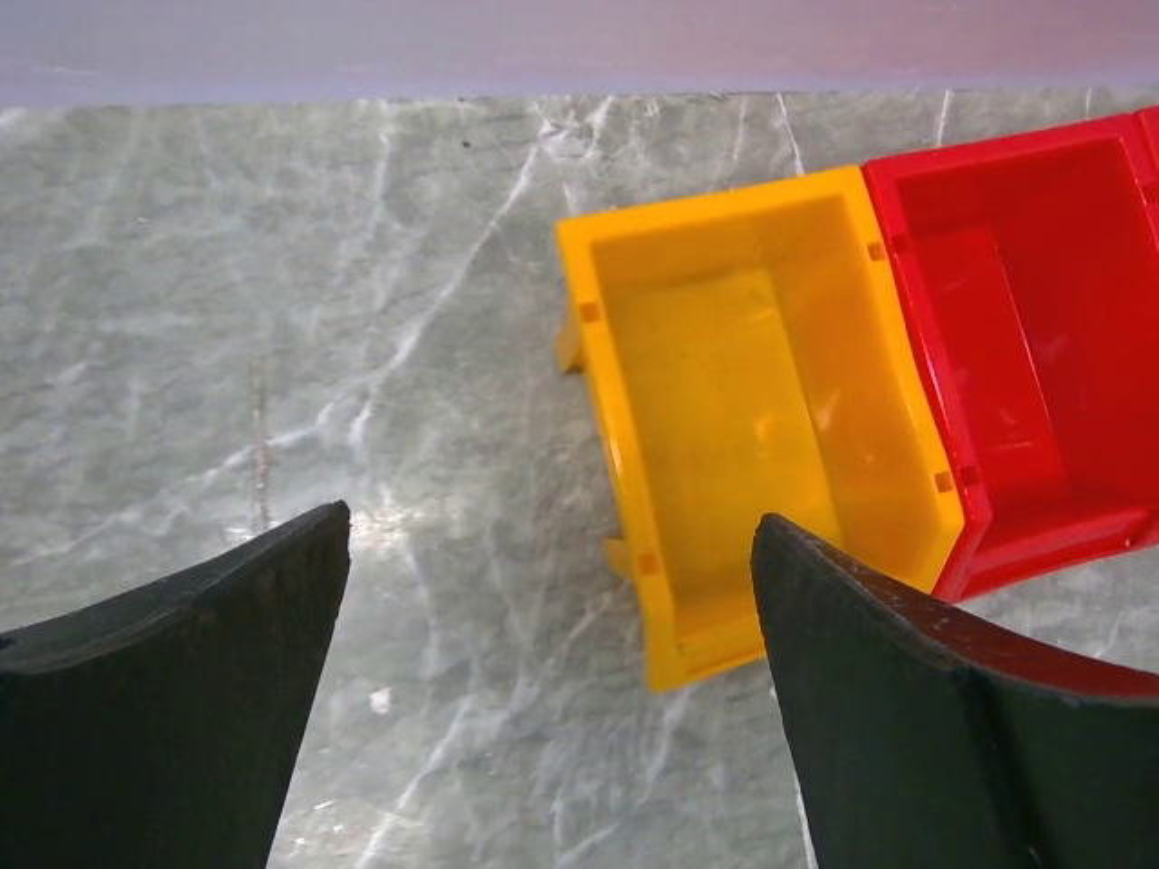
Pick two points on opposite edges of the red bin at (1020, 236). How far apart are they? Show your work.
True span ≈ 17.9 cm
Edges: (1010, 138), (1081, 559)
Span in the image = sqrt((1081 - 1010)^2 + (559 - 138)^2) = 427 px
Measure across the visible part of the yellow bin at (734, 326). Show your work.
True span ≈ 11.9 cm
Edges: (608, 457), (915, 366)
Span in the image = sqrt((915 - 608)^2 + (457 - 366)^2) = 320 px
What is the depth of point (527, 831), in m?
0.299
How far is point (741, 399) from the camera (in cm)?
33.0
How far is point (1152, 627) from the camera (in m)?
0.342
